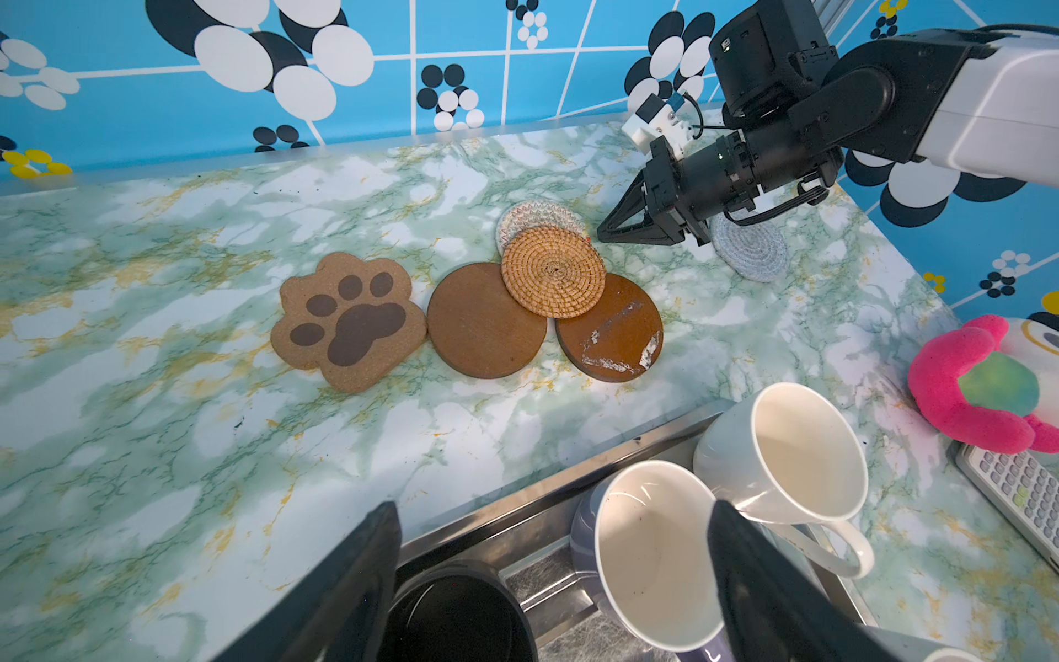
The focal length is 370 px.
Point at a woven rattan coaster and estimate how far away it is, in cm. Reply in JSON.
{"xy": [553, 270], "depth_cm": 37.8}
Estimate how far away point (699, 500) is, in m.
0.23
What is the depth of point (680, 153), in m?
0.36
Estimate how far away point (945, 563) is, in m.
0.33
